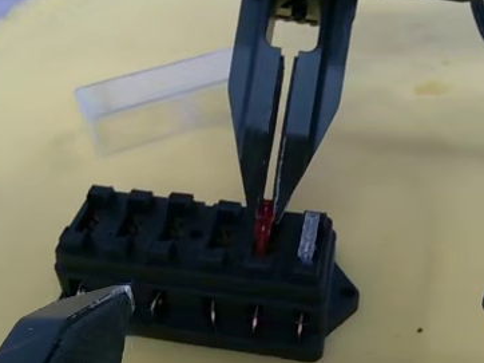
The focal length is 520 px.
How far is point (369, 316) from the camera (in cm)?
17.9
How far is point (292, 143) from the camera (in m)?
0.163
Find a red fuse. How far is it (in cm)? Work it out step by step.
Position in the image: (264, 225)
Edge pixels: (259, 255), (268, 199)
Span in the image = sqrt((268 - 259)^2 + (255 - 199)^2) = 57 px
True span ≈ 1.9 cm
Depth = focal length * true span / span in the image = 520 * 1.9 / 57 = 17.3 cm
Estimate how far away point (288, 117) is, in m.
0.163
